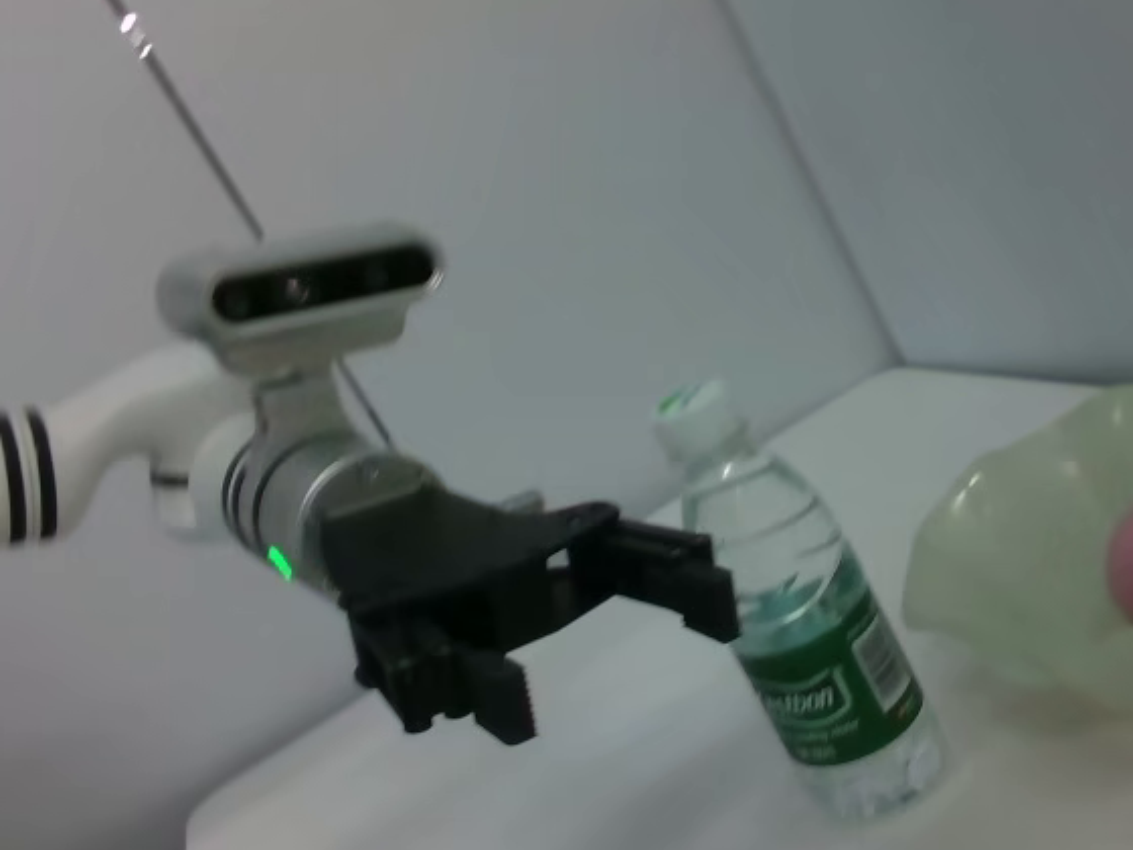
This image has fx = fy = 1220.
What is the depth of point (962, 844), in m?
0.434
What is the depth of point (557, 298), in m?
0.872
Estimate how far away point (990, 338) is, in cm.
83.0
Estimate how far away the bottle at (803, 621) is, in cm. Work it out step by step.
Real size ≈ 17.8 cm
Endpoints: (686, 392), (898, 808)
Size in the image = √((898 - 686)² + (808 - 392)²) = 467 px
Depth = focal length · real size / size in the image = 1220 · 17.8 / 467 = 46.5 cm
